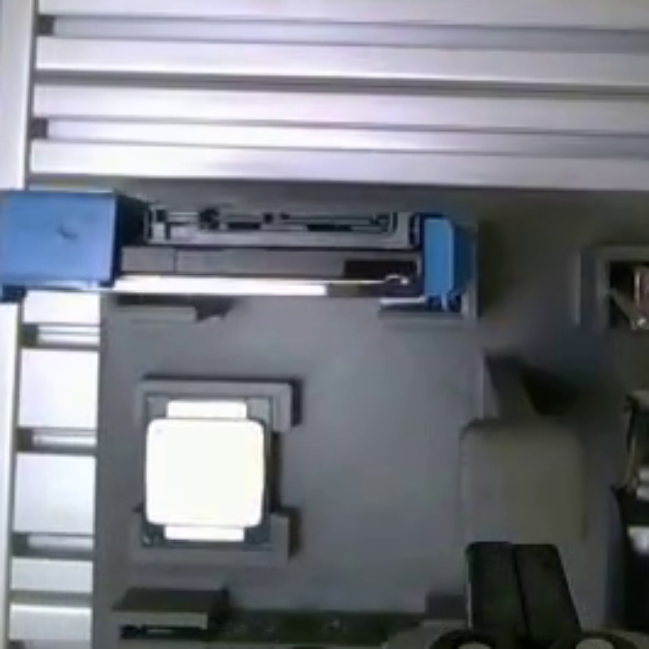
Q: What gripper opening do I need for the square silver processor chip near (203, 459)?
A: 0.044 m.
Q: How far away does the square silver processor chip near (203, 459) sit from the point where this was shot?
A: 0.340 m.
